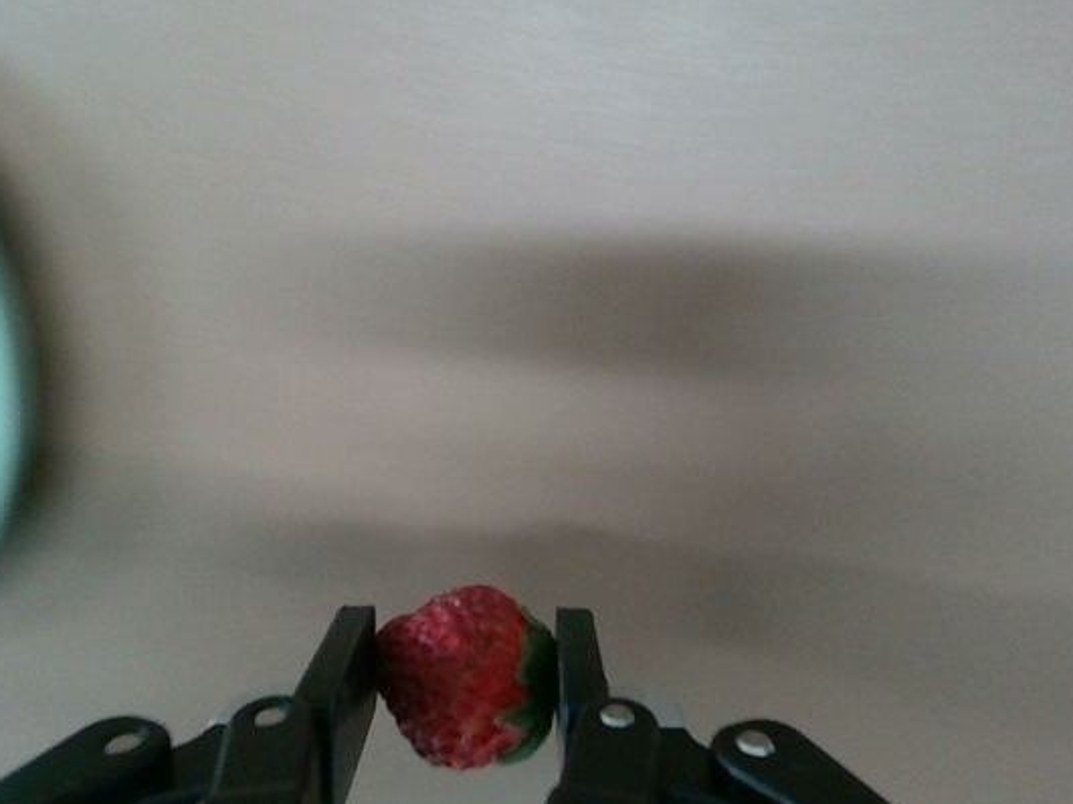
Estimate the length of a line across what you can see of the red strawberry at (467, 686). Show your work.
Physical size ≈ 3.3 cm
Endpoints: (467, 586), (467, 768)
Size in the image = 768 - 586 = 182 px
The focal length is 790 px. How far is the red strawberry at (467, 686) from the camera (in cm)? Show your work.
Distance from the camera = focal length * physical size / size in the image = 790 * 3.3 / 182 = 14.3 cm
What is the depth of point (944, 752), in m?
0.206
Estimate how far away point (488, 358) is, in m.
0.202
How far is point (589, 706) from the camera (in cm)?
12.0
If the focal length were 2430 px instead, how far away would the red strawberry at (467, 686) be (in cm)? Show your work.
Distance from the camera = focal length * physical size / size in the image = 2430 * 3.3 / 182 = 44.1 cm
